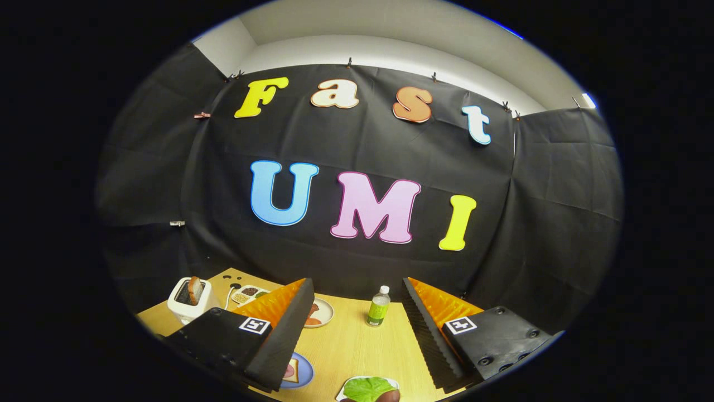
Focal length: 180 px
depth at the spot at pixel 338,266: 784 millimeters
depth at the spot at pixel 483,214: 782 millimeters
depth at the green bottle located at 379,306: 516 millimeters
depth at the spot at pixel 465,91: 750 millimeters
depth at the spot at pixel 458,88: 750 millimeters
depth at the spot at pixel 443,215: 776 millimeters
